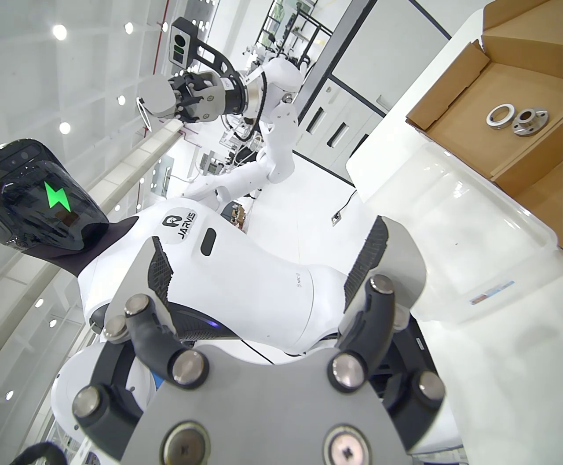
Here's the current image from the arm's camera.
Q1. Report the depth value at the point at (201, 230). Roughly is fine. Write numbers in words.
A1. sixteen inches

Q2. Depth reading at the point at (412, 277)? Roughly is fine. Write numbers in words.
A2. three inches

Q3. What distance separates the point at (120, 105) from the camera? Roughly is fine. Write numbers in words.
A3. one hundred fifty-four inches

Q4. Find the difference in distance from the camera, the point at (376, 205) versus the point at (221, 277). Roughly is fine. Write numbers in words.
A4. nine inches

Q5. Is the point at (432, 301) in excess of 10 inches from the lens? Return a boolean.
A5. true

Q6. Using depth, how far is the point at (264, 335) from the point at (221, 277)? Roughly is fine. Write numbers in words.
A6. six inches

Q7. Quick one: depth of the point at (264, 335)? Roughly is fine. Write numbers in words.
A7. seventeen inches

